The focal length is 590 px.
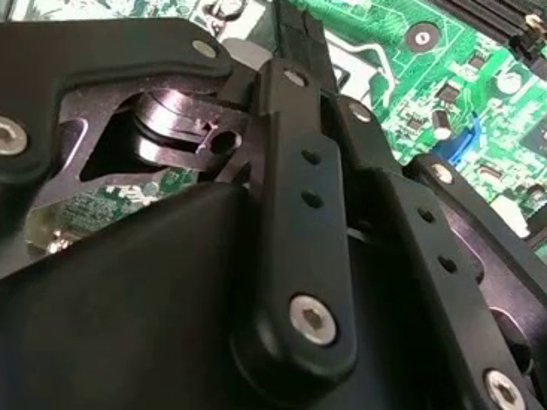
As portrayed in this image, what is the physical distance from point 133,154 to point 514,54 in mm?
143

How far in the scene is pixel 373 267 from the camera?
10.0 centimetres

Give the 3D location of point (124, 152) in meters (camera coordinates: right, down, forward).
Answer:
(-0.030, -0.010, 0.116)

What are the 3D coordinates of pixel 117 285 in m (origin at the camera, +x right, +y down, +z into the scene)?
(-0.019, 0.010, 0.071)

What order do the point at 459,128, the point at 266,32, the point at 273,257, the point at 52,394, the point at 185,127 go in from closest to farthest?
1. the point at 52,394
2. the point at 273,257
3. the point at 185,127
4. the point at 266,32
5. the point at 459,128

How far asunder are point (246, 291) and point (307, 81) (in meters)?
0.069

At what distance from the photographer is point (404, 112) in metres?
0.231

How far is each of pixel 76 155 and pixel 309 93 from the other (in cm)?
5.1

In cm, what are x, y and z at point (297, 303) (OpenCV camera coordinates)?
(0.3, 1.2, 7.4)

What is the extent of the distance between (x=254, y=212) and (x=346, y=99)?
0.062m

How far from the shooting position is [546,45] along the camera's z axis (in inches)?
7.71

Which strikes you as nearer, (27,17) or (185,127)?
(185,127)

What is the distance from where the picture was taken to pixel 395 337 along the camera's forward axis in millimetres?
89

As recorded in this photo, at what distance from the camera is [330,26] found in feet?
0.674

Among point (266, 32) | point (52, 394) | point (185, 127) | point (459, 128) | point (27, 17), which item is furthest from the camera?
point (459, 128)

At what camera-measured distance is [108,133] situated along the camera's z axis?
0.116 m

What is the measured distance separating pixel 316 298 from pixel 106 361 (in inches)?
1.06

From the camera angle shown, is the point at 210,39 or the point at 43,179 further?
the point at 210,39

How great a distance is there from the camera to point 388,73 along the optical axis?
0.219 m

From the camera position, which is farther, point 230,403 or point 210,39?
point 210,39

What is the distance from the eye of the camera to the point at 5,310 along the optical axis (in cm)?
6.1

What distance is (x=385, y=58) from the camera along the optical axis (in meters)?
0.214

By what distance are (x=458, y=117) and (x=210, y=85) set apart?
0.466 ft
